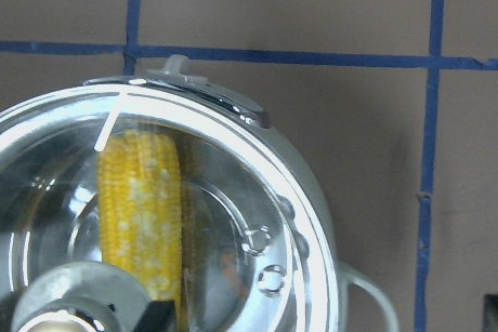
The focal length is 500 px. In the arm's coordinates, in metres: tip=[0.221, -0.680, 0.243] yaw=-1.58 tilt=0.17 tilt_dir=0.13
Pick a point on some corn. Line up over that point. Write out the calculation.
Corn: at (139, 172)
Spot straight below the gripper: (318, 251)
Offset right in the image ≈ -0.107 m
Offset up in the image ≈ 0.042 m
Image right, in the arm's axes = (cos(yaw), sin(yaw)) = (cos(-1.58), sin(-1.58)) = (-0.009, -1.000)
Image up, in the arm's axes = (-sin(yaw), cos(yaw)) = (1.000, -0.009)
Move = offset right × image right + offset up × image up = -0.107 × (-0.009, -1.000) + 0.042 × (1.000, -0.009) = (0.043, 0.107) m
New position = tip + move = (0.221, -0.680) + (0.043, 0.107) = (0.264, -0.573) m
Length of the move = √(0.043² + 0.107²) = 0.115 m
Lined up before moving (within 0.02 m)? 0.115 ≥ 0.02, so no
